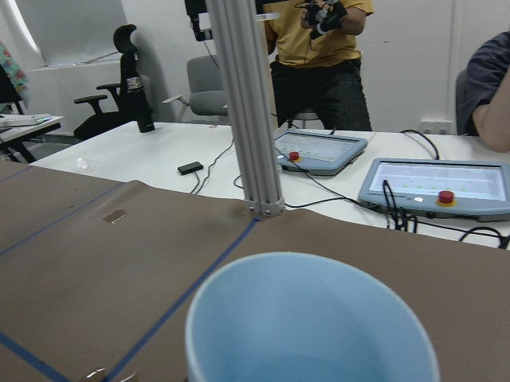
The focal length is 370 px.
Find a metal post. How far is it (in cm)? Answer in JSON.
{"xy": [241, 49], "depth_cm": 51.4}
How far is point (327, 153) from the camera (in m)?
1.04
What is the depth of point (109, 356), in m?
0.42
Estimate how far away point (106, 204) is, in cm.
78.5
